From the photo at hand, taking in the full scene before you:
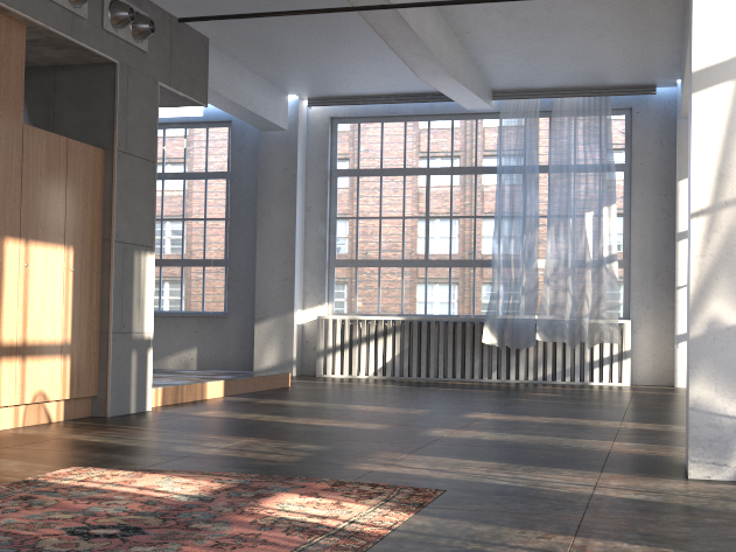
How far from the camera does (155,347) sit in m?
15.6

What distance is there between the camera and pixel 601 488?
4.66 m

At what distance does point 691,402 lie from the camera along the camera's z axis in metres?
5.02

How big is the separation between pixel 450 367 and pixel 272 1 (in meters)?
5.74

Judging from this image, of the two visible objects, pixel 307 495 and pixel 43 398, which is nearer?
pixel 307 495

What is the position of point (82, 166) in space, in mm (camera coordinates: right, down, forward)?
(-2108, -808, 7740)

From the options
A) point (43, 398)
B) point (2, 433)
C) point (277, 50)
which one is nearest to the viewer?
point (2, 433)

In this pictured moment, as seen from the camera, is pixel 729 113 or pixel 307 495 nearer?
pixel 307 495

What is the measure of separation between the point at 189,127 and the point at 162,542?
12.8 meters

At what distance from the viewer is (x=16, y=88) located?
22.9 ft

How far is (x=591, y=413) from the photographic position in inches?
348

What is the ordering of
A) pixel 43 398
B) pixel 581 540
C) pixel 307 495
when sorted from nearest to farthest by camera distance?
pixel 581 540
pixel 307 495
pixel 43 398

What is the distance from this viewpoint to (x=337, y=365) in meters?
14.5

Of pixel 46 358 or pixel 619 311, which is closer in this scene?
pixel 46 358

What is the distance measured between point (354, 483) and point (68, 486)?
122 cm

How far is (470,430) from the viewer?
7274 millimetres

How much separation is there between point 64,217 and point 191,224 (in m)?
8.04

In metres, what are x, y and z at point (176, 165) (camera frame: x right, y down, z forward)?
(-2.86, -1.66, 15.65)

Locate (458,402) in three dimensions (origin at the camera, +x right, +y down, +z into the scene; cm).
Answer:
(89, 123, 1001)

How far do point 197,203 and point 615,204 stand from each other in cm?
612

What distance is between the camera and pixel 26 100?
325 inches

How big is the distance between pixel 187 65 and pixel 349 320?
6052 millimetres

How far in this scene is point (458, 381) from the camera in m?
14.0
